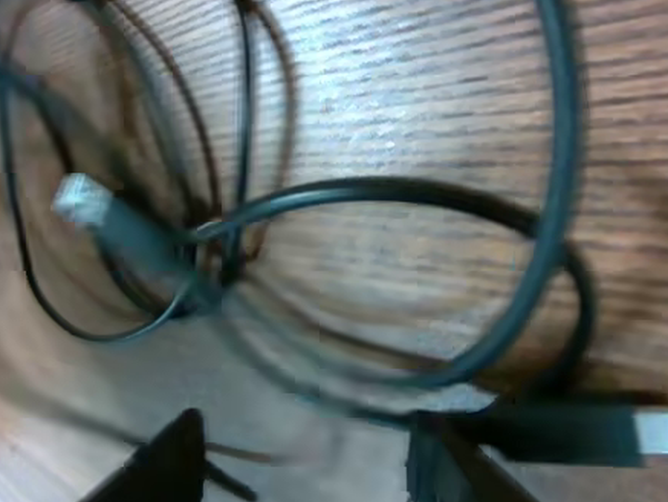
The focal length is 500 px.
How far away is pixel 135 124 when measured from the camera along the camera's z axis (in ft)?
0.485

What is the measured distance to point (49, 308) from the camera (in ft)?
0.741

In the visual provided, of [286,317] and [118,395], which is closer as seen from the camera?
[286,317]

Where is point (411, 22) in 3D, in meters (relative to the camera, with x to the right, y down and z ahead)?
(0.014, -0.042, 0.091)

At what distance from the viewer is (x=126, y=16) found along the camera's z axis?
0.136 m

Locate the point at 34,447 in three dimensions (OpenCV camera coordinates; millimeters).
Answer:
(-188, 123, 301)

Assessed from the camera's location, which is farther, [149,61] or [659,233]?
[149,61]

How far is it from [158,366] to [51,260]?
7.6 centimetres

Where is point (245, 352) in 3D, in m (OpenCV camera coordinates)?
(-0.026, 0.030, 0.147)

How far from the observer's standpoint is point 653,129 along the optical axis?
0.074 m

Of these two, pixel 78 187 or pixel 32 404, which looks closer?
pixel 78 187

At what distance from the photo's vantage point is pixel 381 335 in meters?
0.115

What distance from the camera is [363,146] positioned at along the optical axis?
0.104 m

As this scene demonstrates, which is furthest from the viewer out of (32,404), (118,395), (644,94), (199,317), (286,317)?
(32,404)

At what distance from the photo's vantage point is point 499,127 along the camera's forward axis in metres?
0.087

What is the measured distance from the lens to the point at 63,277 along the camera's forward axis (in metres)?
0.207

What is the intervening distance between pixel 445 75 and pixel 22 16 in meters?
0.161

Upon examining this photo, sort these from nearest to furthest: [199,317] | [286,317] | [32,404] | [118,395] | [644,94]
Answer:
[644,94], [286,317], [199,317], [118,395], [32,404]

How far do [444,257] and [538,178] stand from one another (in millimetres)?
24

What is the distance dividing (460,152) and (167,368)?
0.437 ft

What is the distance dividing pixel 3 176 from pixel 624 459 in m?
0.247

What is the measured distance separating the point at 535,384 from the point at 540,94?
0.053 m

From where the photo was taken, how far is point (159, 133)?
0.142 metres
